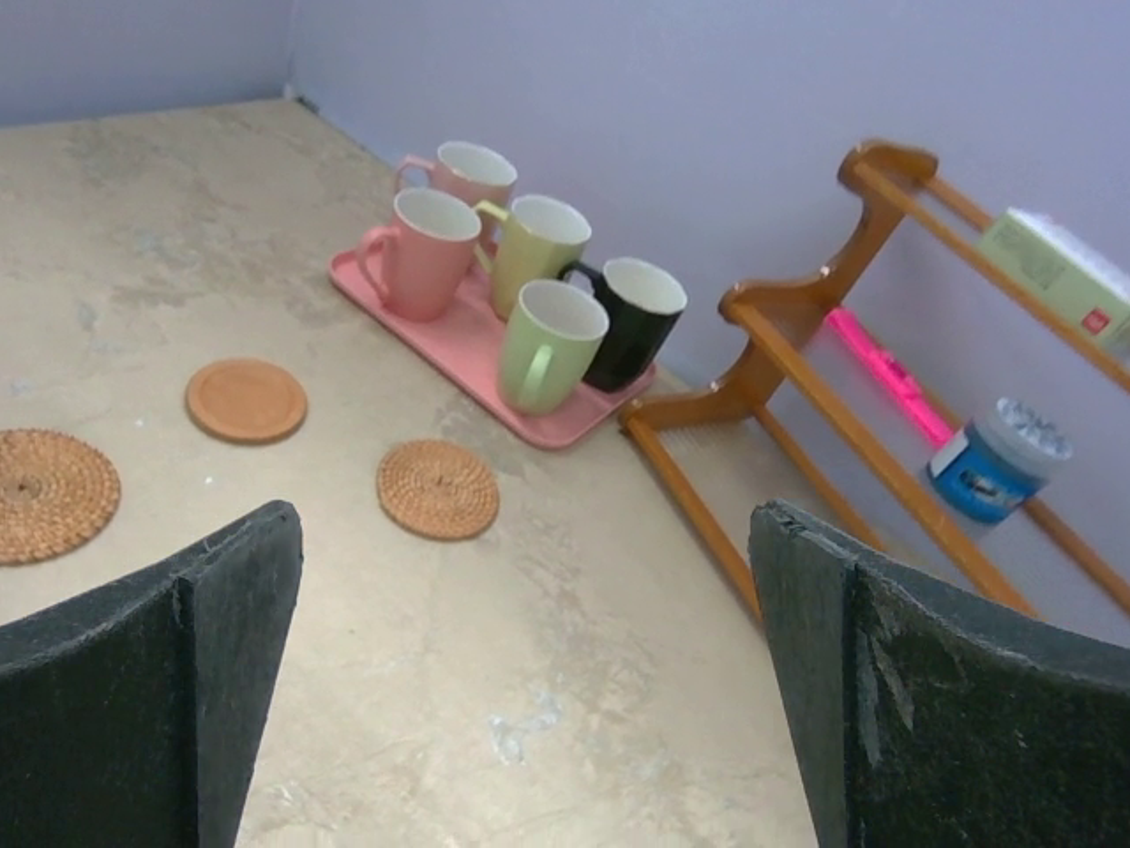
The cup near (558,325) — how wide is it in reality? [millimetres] 75mm, roughly.
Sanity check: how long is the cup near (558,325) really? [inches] That's around 4.6in.
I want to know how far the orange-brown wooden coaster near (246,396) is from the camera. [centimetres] Maybe 59.9cm.
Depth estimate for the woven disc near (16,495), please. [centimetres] 47.8cm, roughly.
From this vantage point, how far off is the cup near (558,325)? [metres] I'd estimate 0.676m.
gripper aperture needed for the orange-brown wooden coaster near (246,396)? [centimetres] 8.9cm or so.
